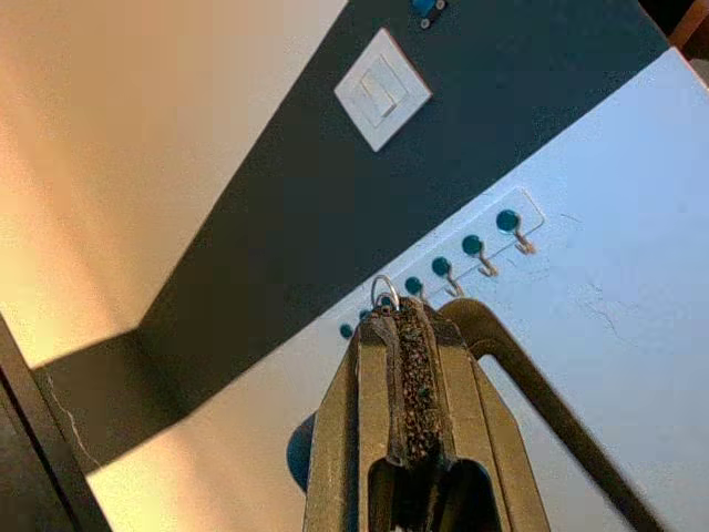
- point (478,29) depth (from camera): 34.7 cm
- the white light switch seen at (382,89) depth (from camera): 39.9 cm
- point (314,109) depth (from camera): 45.1 cm
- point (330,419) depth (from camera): 7.5 cm
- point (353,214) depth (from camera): 46.2 cm
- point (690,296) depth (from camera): 30.9 cm
